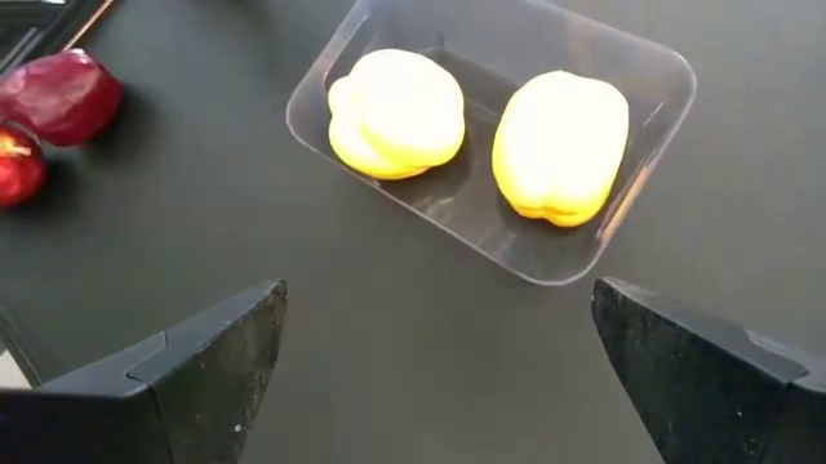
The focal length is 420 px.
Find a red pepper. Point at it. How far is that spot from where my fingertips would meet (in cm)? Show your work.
Where the fingertips would meet: pixel (452, 304), depth: about 10.9 cm
Red pepper: pixel (61, 92), depth: about 36.1 cm
Ahead = object depth - fingertip depth = 36.1 - 10.9 = 25.2 cm
Right of the fingertips: about -31.5 cm
Down from the fingertips: about -14.1 cm
Straight-line distance = sqrt(ahead^2 + right^2 + down^2) = sqrt(25.2^2 + (-31.5)^2 + (-14.1)^2) = 42.7 cm
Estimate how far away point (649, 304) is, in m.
0.09
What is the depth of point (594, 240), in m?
0.28
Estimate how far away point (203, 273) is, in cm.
33.8
